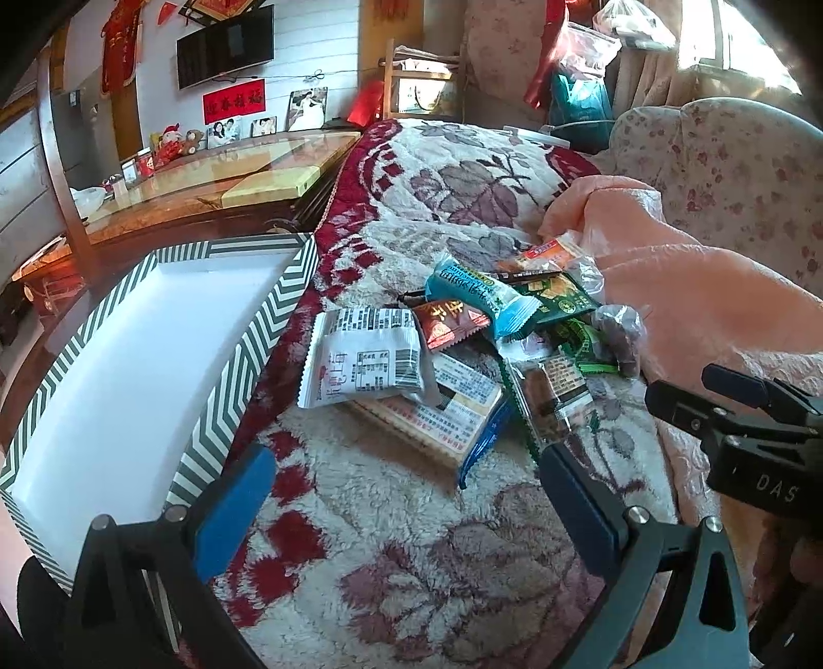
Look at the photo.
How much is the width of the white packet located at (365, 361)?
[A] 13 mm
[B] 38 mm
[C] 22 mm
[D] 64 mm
D
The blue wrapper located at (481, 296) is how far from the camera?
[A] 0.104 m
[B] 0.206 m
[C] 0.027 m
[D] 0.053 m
B
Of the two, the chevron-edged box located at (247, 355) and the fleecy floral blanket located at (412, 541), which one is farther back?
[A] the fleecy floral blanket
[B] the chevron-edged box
B
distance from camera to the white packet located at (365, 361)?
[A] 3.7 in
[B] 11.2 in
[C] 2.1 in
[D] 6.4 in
D
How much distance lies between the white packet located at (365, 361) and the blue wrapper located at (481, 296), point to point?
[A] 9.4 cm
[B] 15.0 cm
A
